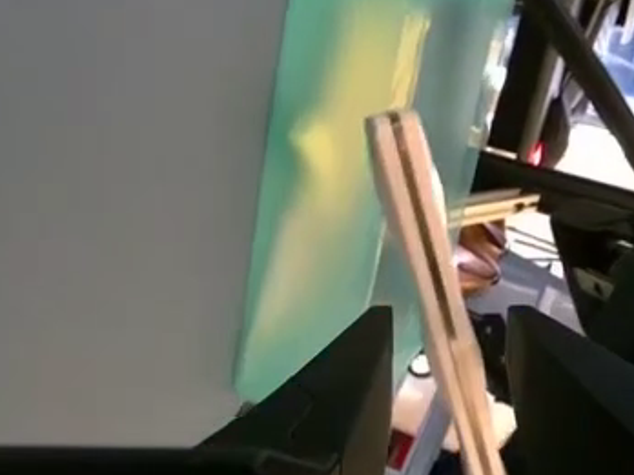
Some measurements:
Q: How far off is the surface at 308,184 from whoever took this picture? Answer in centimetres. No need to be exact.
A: about 28 cm
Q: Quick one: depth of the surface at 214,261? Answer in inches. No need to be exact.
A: about 12 in
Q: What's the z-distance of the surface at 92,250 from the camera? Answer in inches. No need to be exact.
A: about 9 in
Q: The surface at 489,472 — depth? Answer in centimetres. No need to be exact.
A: about 14 cm
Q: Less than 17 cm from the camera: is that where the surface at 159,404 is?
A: nope
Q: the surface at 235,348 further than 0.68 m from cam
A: nope
